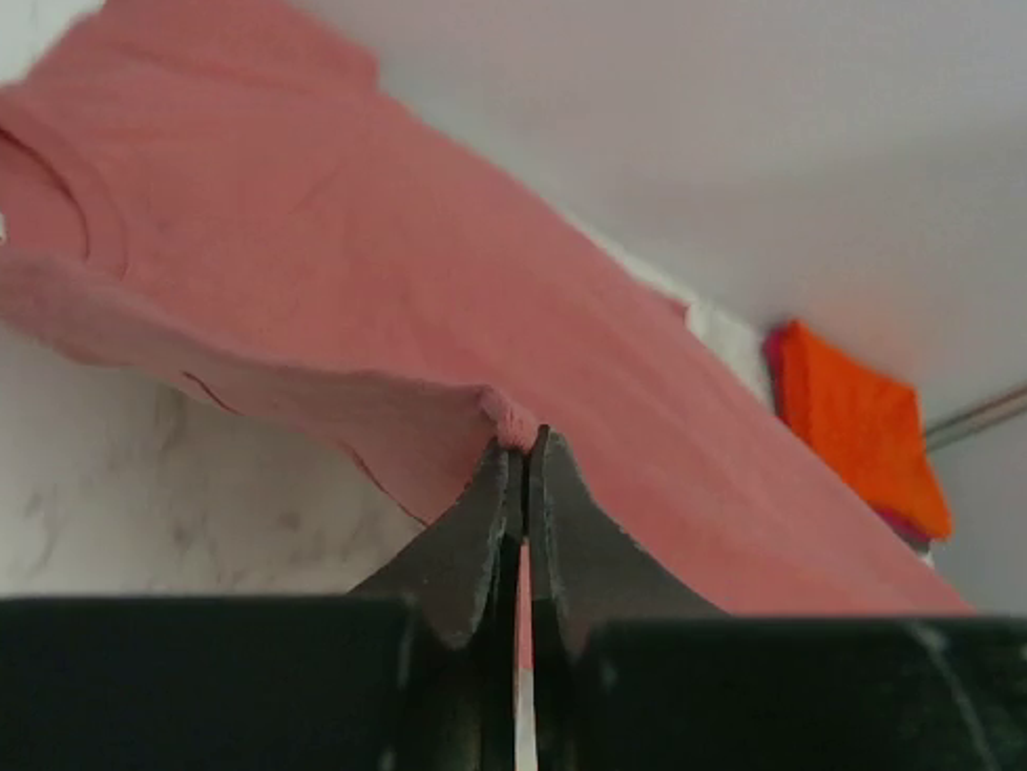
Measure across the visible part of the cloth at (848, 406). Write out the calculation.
Physical size ≈ 28.1 cm
Opposite edges: (772, 334), (944, 498)
Apparent size = √((944 − 772)² + (498 − 334)²) = 238 px
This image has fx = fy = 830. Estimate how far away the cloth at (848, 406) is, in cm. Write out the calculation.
Depth = focal length × physical size ÷ apparent size = 830 × 28.1 ÷ 238 = 98.0 cm
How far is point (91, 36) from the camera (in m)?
0.544
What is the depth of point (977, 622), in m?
0.035
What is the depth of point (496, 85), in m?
0.694
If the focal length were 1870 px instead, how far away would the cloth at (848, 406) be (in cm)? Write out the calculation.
Depth = focal length × physical size ÷ apparent size = 1870 × 28.1 ÷ 238 = 220.8 cm
